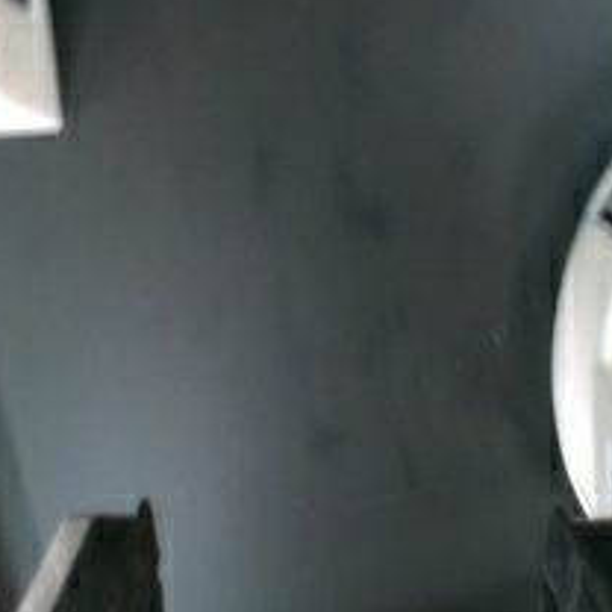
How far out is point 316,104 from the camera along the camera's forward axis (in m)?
0.168

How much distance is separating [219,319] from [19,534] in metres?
0.108

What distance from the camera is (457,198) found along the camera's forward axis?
0.556 feet

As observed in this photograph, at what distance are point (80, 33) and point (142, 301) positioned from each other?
0.059 meters

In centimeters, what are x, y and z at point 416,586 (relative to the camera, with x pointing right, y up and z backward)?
(4.7, -6.7, -19.7)

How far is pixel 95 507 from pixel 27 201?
0.076 metres

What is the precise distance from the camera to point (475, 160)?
6.56 inches

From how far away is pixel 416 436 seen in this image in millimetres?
186

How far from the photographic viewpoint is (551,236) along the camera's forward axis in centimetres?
16.9

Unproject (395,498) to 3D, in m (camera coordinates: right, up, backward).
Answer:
(0.037, -0.045, -0.191)

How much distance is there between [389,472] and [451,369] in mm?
34

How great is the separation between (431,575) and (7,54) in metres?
0.188

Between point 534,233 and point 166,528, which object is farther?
point 166,528

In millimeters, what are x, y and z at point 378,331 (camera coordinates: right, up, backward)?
(28, -5, -180)

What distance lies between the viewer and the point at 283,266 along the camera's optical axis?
0.179 meters

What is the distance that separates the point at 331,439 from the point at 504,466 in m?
0.070

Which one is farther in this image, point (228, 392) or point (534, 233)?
point (228, 392)

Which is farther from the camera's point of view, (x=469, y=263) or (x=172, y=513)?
(x=172, y=513)

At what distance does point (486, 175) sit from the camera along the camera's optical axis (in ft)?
0.548

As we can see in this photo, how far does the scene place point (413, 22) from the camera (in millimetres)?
161

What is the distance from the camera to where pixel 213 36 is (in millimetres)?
168
